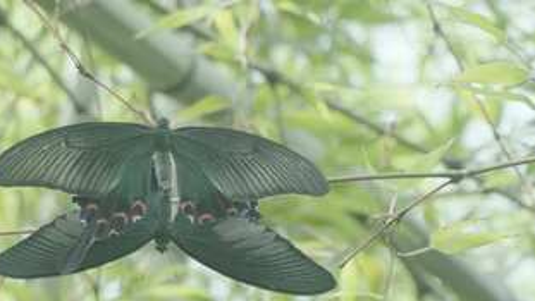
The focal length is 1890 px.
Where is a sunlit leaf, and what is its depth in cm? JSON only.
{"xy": [463, 238], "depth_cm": 64.8}
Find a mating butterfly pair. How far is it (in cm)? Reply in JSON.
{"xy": [162, 200], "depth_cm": 53.7}
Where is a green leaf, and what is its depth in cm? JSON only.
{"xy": [348, 300], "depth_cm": 75.2}
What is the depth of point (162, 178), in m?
0.544
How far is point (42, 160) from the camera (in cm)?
54.5
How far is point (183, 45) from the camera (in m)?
0.880
